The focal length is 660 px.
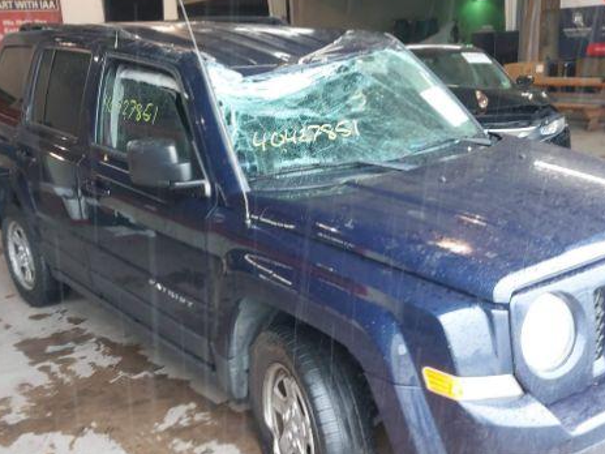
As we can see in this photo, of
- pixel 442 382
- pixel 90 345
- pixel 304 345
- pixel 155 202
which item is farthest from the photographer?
pixel 90 345

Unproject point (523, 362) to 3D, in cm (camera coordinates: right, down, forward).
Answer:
(64, 39, 192)

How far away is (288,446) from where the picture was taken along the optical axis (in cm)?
256

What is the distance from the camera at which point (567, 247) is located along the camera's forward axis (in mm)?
2044

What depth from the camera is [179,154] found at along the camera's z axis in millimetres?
2812

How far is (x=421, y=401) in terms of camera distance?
1948 millimetres

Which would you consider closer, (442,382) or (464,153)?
(442,382)

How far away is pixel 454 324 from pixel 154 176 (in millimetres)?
1328

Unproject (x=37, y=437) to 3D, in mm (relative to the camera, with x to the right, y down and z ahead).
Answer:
(-1300, 1032, 3217)

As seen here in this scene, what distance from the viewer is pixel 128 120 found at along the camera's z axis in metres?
3.28

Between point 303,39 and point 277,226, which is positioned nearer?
point 277,226

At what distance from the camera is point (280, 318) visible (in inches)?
101

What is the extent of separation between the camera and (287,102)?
2.94 m

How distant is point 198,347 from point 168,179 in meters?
0.81

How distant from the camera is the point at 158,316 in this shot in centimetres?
322

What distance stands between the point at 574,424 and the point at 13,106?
13.1ft

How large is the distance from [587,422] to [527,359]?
25cm

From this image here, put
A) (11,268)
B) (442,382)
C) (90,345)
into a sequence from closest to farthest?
(442,382), (90,345), (11,268)

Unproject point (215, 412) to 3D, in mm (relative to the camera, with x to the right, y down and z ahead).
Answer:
(-443, 948, 3356)

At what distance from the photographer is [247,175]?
2.68 metres

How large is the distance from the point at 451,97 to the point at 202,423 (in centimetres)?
214

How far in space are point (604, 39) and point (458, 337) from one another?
12.4 meters
